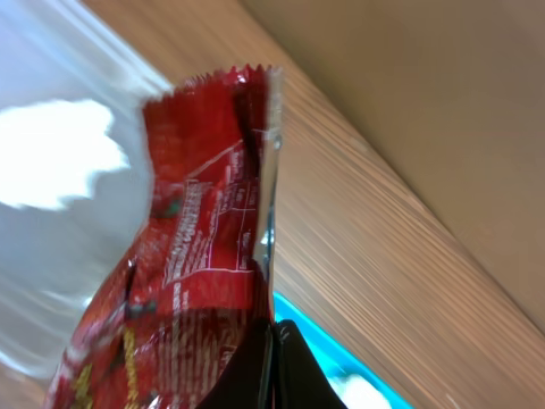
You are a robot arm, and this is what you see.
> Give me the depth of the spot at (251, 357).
7.1 centimeters
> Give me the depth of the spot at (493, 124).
27.4 centimeters
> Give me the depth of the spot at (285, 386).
6.1 centimeters
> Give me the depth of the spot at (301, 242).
37.4 centimeters
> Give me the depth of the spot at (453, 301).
41.9 centimeters
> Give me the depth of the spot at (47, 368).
29.1 centimeters
